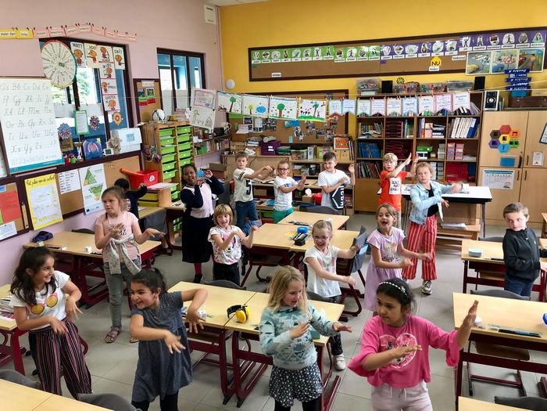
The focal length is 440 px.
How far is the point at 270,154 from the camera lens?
8742 millimetres

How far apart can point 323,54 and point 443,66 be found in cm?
222

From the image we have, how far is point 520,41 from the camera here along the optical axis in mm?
7211

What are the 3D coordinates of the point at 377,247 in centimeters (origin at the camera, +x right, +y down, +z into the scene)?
(90, 36, 377)

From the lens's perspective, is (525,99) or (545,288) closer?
(545,288)

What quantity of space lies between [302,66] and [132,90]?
137 inches

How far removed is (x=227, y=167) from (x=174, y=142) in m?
1.71

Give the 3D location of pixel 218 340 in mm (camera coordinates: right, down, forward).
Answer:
(-432, 1060, 3420)

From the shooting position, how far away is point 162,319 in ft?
8.55

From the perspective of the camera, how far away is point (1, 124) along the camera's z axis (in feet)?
15.5

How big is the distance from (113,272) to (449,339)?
10.6ft

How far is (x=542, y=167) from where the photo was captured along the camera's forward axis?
7188 mm

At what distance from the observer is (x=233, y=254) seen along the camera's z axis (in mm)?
4383

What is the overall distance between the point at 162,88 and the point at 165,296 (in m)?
5.73

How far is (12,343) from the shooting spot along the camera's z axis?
11.6 feet

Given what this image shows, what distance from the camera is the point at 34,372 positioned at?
3959mm

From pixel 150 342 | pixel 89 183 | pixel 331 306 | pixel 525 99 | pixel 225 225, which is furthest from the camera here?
pixel 525 99

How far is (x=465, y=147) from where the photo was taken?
7.91 metres

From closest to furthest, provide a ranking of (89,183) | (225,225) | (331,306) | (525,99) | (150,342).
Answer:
(150,342), (331,306), (225,225), (89,183), (525,99)

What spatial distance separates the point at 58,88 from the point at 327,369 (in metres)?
4.60

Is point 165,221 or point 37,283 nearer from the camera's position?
point 37,283

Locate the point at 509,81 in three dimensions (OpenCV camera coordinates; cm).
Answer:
(391, -206, 722)

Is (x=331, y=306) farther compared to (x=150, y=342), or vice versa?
(x=331, y=306)
